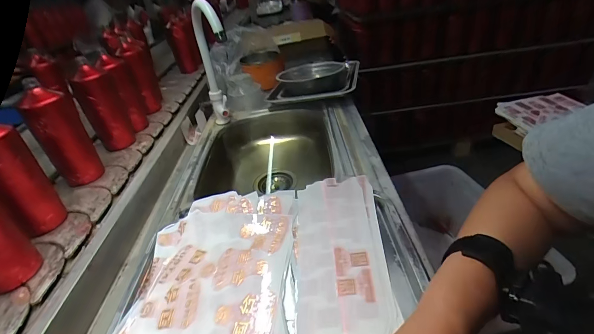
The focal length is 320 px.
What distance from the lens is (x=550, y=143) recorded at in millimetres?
265

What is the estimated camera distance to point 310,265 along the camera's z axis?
0.43m

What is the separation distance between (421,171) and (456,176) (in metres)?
0.13

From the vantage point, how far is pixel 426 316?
0.776ft

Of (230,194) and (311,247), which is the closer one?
(311,247)

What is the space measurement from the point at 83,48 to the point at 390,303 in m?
2.26

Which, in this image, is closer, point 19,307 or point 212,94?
point 19,307

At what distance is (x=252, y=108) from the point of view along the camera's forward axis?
91.4cm

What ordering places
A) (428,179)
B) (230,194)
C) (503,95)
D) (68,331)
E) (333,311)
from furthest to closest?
(503,95) → (428,179) → (230,194) → (68,331) → (333,311)

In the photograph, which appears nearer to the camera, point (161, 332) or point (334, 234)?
point (161, 332)

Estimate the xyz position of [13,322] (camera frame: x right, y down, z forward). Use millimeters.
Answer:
(-356, 195, 396)

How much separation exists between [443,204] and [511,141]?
1.121 feet

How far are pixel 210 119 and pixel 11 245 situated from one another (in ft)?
1.75

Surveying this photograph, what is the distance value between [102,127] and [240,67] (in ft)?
1.41

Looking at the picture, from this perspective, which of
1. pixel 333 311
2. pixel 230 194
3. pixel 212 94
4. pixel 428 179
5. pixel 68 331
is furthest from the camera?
pixel 428 179

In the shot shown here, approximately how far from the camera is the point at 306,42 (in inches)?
54.82

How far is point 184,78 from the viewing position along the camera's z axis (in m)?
1.22

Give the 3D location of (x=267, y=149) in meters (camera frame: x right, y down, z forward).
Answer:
(-0.077, -0.046, 0.817)

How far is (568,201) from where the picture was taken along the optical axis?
264 millimetres

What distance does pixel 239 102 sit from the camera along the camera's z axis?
915 millimetres

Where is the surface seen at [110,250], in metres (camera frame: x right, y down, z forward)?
(-0.305, 0.137, 0.517)

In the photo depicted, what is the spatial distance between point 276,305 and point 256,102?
0.63 m

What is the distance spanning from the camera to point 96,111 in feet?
2.39
